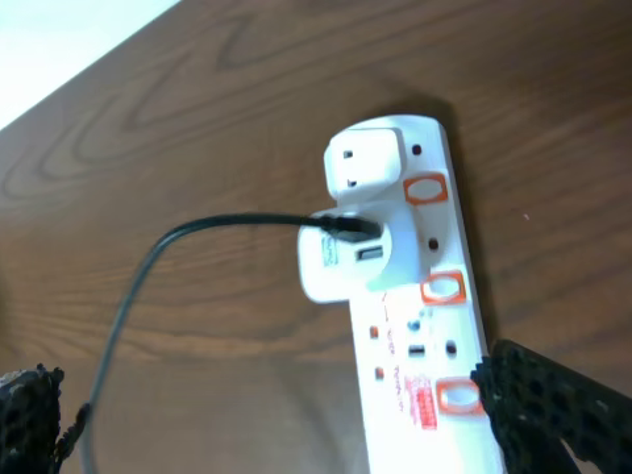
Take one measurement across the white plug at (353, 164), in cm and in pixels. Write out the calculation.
Physical size ≈ 4.7 cm
Endpoints: (326, 166), (403, 163)
Apparent size = √((403 - 326)² + (166 - 163)²) = 77 px
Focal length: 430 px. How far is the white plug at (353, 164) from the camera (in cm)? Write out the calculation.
Distance from the camera = focal length · physical size / apparent size = 430 · 4.7 / 77 = 26.2 cm
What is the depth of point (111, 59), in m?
0.499
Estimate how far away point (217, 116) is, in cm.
37.6
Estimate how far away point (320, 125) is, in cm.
30.9
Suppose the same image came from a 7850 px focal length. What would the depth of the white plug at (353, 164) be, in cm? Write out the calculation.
Distance from the camera = focal length · physical size / apparent size = 7850 · 4.7 / 77 = 479.2 cm
